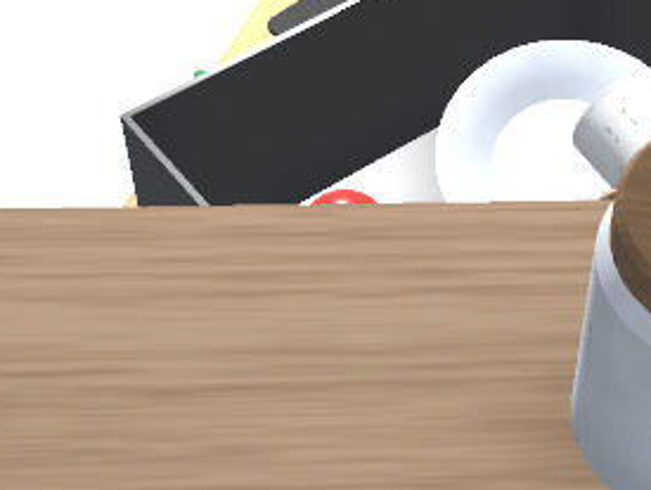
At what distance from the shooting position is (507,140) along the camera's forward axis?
1.145 m

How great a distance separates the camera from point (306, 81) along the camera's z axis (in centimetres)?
109.4

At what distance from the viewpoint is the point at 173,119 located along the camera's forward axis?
1039 mm

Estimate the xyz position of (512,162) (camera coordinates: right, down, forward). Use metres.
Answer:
(0.133, -0.059, 1.138)

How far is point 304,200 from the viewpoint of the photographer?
118.3 centimetres

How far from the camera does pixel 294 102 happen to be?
1.102 m

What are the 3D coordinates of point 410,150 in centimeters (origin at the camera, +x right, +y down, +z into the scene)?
(6.4, -7.2, 121.2)

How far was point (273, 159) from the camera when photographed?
3.704 ft

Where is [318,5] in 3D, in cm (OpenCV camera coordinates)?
(-0.5, -19.3, 130.6)

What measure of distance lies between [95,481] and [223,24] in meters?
2.002

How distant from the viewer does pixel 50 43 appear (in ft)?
7.879

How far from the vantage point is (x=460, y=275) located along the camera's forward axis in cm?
49.6

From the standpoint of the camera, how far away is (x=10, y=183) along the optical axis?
7.327ft
